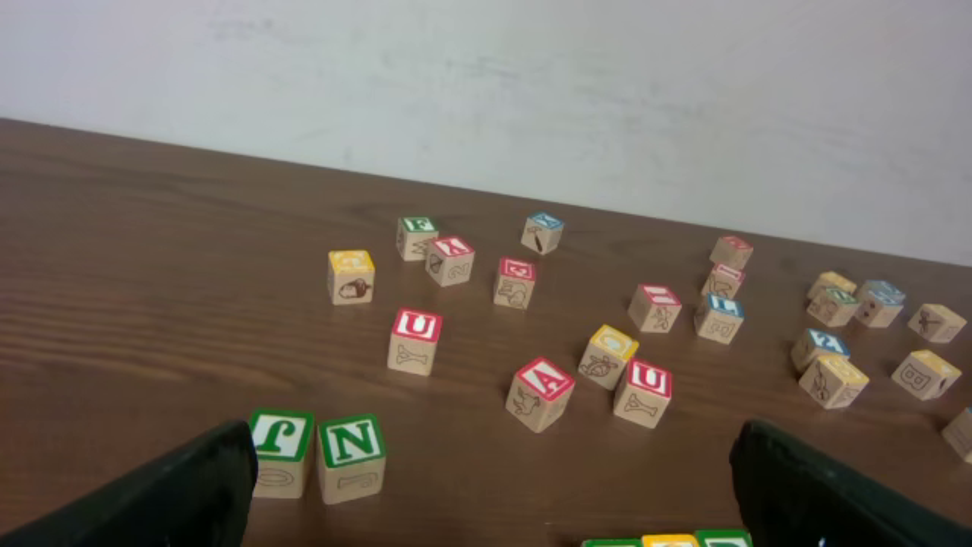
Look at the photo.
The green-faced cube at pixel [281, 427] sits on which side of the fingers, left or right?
left
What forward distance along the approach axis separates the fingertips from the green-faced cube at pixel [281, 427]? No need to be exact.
about 11 centimetres
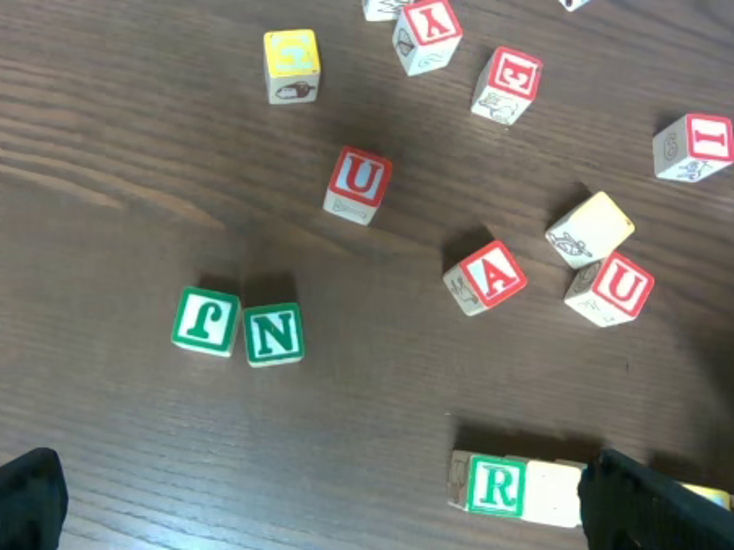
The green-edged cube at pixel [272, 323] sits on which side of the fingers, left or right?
left
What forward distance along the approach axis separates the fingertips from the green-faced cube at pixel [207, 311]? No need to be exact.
about 17 centimetres
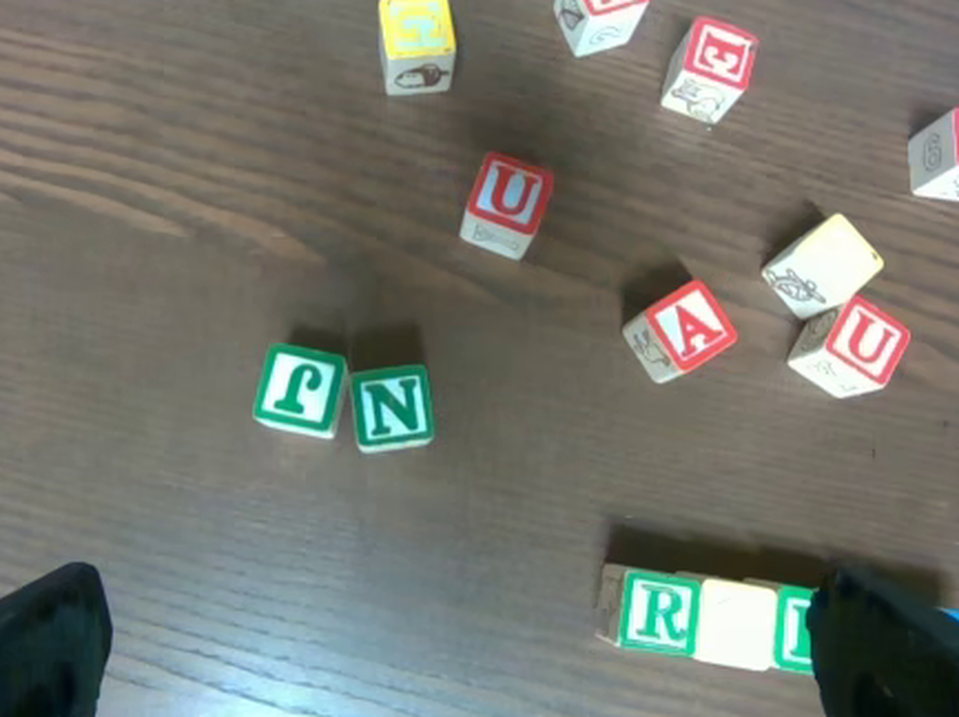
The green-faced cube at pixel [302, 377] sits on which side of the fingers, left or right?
left
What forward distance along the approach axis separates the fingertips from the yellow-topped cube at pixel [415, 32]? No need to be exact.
about 26 centimetres
